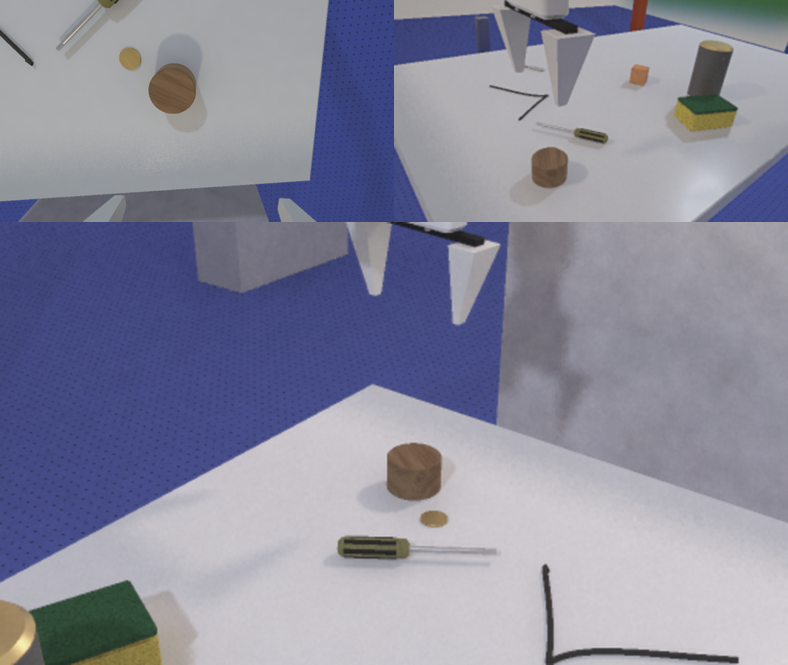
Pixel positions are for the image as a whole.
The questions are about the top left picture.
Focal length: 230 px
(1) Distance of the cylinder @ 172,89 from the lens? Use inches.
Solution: 9.1 inches.
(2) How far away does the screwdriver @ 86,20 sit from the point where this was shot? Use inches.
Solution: 9.0 inches.
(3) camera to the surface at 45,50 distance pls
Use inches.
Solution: 9.8 inches.
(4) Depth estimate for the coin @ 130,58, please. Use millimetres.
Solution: 250 millimetres.
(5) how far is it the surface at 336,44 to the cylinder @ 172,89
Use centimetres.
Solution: 105.5 centimetres.
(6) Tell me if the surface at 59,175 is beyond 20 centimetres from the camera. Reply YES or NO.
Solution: YES.
